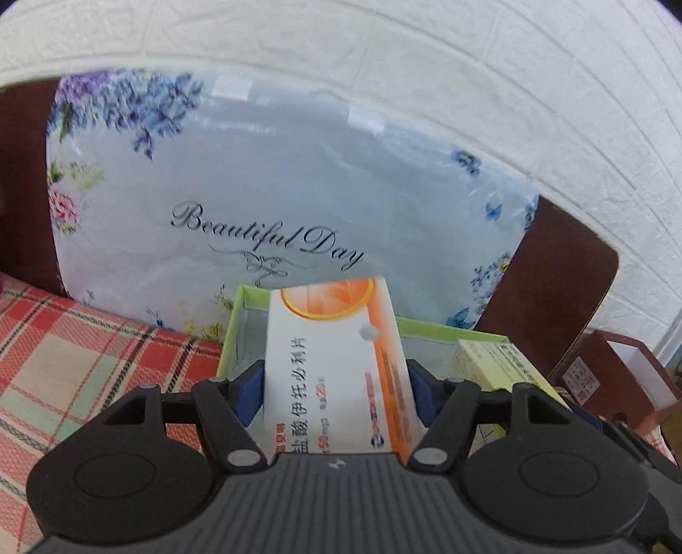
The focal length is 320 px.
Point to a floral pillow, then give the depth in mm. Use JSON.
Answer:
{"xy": [277, 192], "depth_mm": 243}

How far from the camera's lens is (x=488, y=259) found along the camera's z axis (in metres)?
0.290

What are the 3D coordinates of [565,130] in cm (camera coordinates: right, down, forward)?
(24.2, -16.7, 23.7)

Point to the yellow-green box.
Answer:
[495,362]

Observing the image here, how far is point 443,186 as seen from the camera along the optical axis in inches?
9.79

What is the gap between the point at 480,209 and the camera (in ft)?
0.856

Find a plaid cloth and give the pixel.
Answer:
[64,375]

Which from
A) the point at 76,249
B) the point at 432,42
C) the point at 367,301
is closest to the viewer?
the point at 367,301

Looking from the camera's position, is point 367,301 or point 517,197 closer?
point 367,301

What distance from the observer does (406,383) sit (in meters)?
0.123

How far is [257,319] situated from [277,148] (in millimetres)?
143

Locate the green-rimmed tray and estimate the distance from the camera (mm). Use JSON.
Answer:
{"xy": [239, 324], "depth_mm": 235}

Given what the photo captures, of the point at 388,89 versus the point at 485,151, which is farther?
the point at 485,151

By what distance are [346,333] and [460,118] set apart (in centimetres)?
22.3

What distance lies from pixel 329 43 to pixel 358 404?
0.256 meters

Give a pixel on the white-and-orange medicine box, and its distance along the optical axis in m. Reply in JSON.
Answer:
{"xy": [337, 362], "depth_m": 0.132}

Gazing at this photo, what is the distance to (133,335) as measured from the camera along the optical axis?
280mm

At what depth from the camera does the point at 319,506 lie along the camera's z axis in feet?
0.152

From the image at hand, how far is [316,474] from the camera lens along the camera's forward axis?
0.056 m

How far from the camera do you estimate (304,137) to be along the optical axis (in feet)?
0.725

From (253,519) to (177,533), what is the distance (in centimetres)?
1.4

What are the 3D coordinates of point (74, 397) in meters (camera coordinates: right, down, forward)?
(-0.231, 0.096, 0.195)
